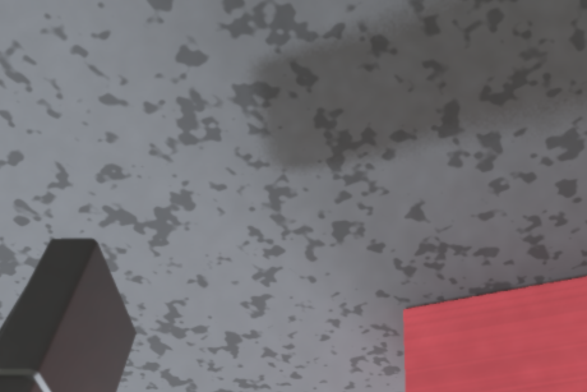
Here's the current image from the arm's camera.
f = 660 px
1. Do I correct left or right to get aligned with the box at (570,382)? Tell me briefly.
Relative to the gripper, the box at (570,382) is on the right.
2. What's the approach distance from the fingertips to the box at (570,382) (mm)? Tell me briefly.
Along the tool axis, the box at (570,382) sits beyond the tool tip by 9 millimeters.
